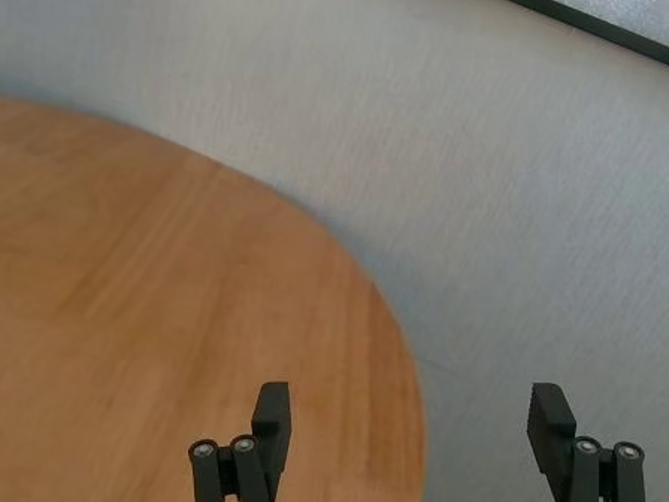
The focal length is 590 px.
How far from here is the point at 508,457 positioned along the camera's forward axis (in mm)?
636

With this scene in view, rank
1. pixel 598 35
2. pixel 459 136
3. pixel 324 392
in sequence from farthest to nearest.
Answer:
1. pixel 459 136
2. pixel 598 35
3. pixel 324 392

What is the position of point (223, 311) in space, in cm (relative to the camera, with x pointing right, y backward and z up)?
(-7.4, -40.4, -4.1)

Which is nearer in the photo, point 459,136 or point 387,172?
point 459,136

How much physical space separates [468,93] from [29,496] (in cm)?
41.9

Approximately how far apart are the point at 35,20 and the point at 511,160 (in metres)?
0.491

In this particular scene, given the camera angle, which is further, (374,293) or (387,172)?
(387,172)

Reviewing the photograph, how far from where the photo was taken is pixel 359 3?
499 mm

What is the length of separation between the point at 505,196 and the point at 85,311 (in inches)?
13.93

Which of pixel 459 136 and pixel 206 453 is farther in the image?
pixel 459 136

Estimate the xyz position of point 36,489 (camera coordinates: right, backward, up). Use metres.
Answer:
(-0.129, -0.264, -0.104)

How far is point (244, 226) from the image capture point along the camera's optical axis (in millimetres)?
511

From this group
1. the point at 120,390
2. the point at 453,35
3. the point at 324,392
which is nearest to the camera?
the point at 120,390

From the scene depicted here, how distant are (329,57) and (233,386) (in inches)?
12.27

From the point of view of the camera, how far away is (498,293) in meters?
0.563

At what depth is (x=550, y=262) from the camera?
53.5 cm

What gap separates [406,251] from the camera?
577 mm

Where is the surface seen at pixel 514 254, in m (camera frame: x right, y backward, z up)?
(0.169, -0.543, -0.003)

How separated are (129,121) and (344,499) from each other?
462 mm

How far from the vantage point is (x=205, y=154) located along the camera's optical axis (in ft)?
1.985

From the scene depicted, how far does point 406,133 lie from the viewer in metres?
0.530

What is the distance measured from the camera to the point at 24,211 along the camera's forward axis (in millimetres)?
433

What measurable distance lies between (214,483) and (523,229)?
453 mm
